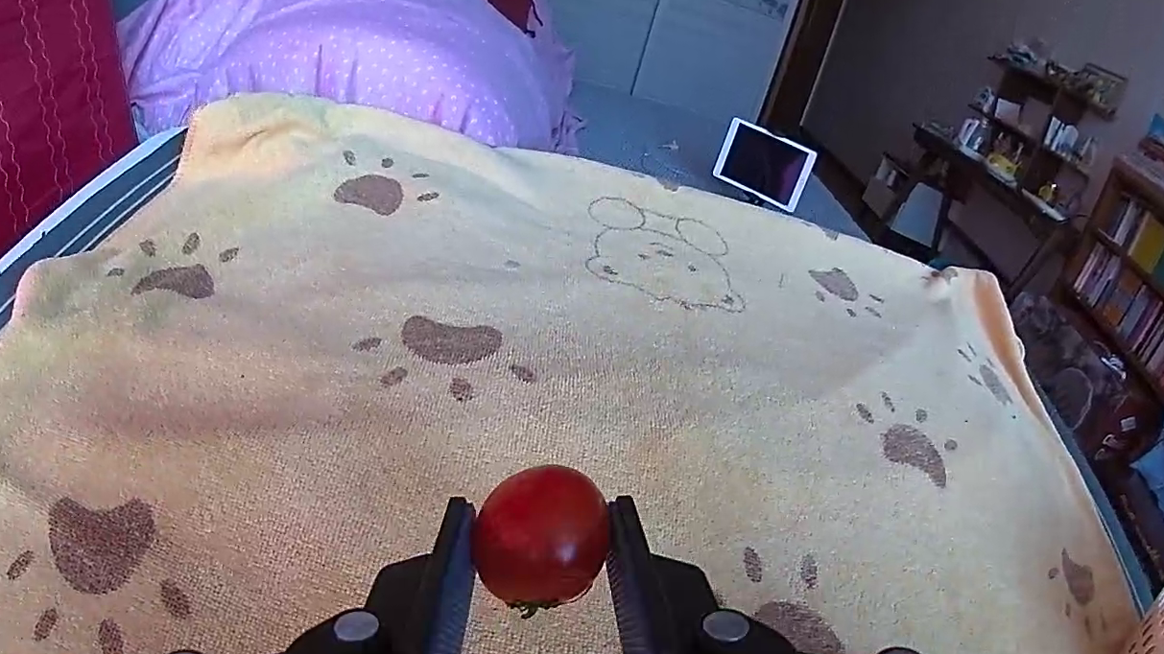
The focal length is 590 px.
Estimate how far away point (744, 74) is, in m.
3.23
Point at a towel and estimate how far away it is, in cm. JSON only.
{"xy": [355, 422], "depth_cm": 20.3}
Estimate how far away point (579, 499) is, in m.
0.11
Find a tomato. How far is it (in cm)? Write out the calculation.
Pixel: (542, 534)
Opposite edges: (529, 467), (551, 607)
Apparent size = √((551 − 529)² + (607 − 467)²) = 142 px
Real size ≈ 2.9 cm
Distance = focal length × real size ÷ apparent size = 590 × 2.9 ÷ 142 = 12.0 cm
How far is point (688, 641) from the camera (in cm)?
7.8
